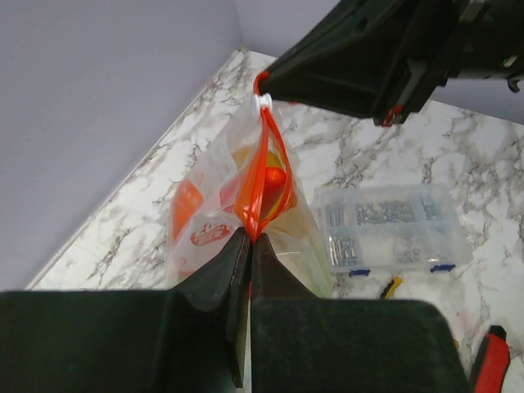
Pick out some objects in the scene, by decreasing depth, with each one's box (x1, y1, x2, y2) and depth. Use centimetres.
1. clear plastic organizer box: [319, 184, 472, 276], 49.5 cm
2. red black tool: [470, 325, 510, 393], 40.0 cm

